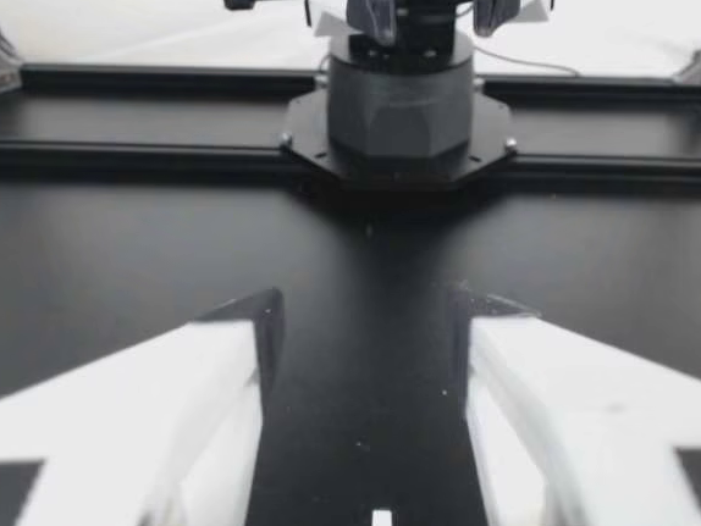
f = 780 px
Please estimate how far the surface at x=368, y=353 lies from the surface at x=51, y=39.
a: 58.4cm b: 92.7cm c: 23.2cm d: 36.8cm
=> a
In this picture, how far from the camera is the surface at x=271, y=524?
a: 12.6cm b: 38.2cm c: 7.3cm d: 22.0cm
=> b
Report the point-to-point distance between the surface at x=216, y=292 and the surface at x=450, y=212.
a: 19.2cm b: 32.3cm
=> a
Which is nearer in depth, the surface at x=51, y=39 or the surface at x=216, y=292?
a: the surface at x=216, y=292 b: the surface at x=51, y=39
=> a
